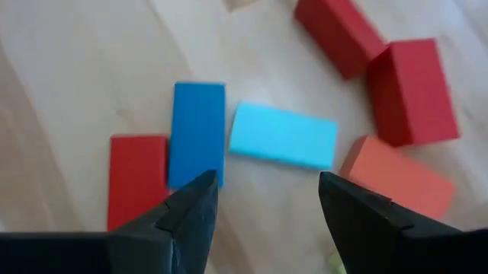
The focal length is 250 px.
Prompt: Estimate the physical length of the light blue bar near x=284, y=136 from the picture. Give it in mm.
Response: I make the light blue bar near x=284, y=136 about 61 millimetres.

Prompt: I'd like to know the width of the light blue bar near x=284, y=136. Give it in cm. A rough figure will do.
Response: Close to 3 centimetres.

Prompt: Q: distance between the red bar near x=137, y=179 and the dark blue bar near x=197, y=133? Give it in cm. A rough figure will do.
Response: Close to 4 centimetres.

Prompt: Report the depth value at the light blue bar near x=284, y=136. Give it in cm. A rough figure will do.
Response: Approximately 14 centimetres.

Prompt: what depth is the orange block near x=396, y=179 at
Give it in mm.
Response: Its depth is about 142 millimetres.

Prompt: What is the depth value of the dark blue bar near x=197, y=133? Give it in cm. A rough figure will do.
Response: 14 centimetres from the camera.

